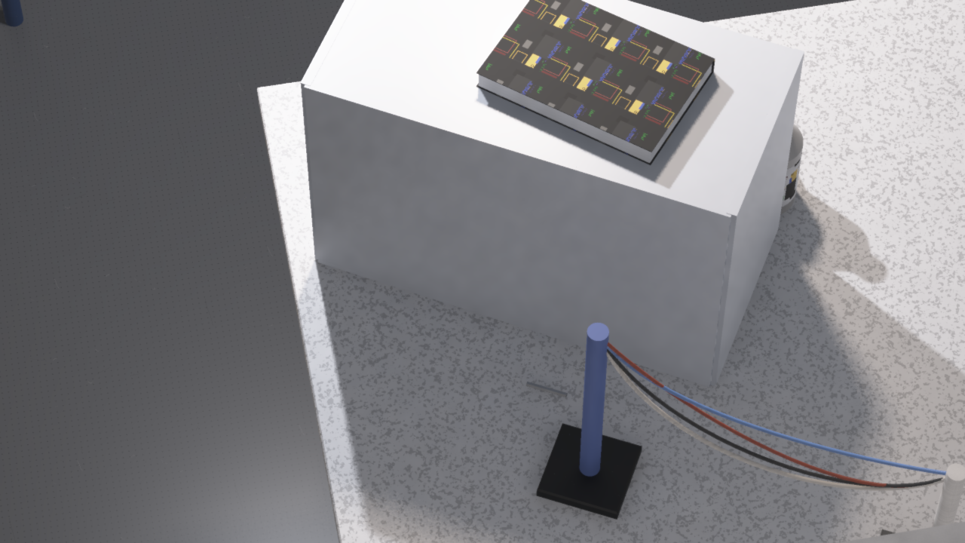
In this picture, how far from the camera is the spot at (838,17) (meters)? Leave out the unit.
3.54
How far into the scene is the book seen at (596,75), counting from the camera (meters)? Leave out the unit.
3.04
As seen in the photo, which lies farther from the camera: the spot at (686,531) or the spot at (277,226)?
spot at (277,226)
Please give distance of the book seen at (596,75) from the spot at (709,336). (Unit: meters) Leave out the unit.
0.33
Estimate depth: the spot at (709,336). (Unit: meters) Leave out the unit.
3.15
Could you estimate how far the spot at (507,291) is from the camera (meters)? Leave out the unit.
3.23
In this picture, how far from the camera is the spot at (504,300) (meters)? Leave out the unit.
3.25
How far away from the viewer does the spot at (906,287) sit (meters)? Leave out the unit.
3.31
